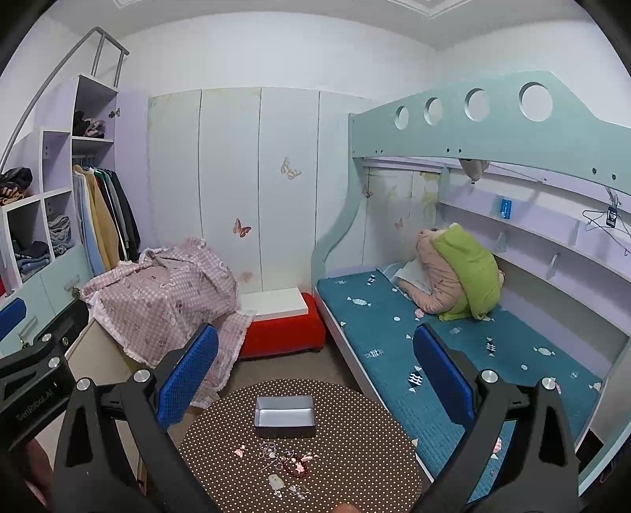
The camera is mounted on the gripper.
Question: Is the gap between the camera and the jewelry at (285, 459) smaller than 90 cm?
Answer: yes

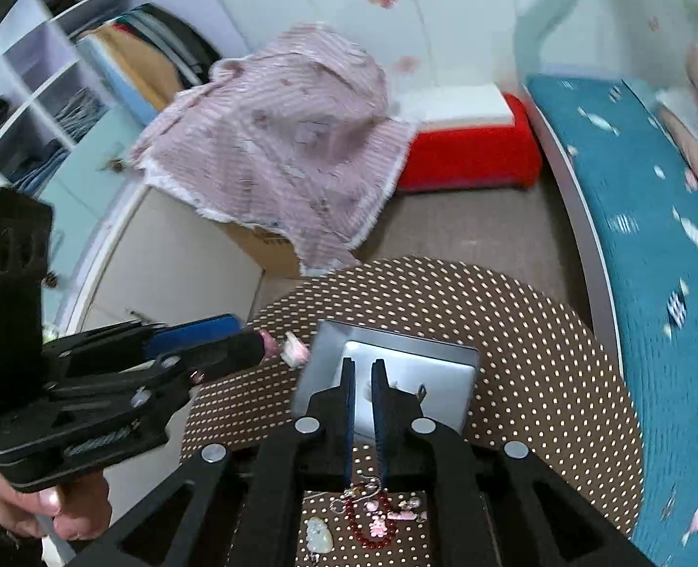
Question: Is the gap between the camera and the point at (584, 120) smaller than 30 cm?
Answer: no

